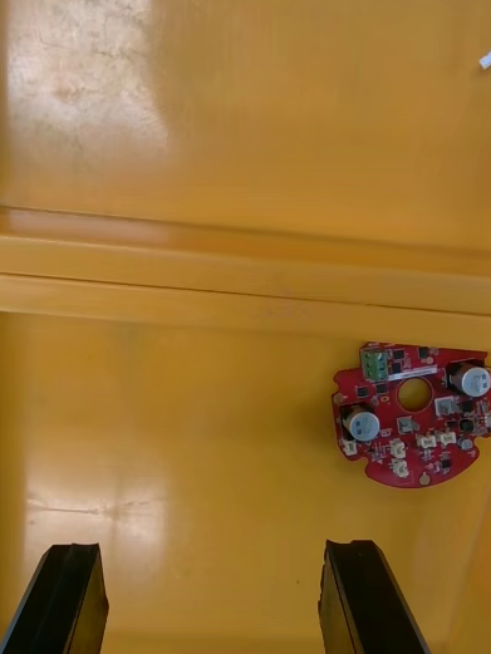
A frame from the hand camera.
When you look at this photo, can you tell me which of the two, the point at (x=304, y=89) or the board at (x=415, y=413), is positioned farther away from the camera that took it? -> The board at (x=415, y=413).
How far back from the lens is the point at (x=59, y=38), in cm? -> The camera is 21.9 cm from the point at (x=59, y=38).
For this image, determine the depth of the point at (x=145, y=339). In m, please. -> Roughly 0.262 m.
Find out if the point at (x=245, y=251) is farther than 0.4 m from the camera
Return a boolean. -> false
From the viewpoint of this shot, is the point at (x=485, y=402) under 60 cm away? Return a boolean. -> true
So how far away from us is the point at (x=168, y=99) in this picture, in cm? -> The point at (x=168, y=99) sits about 23.1 cm away.
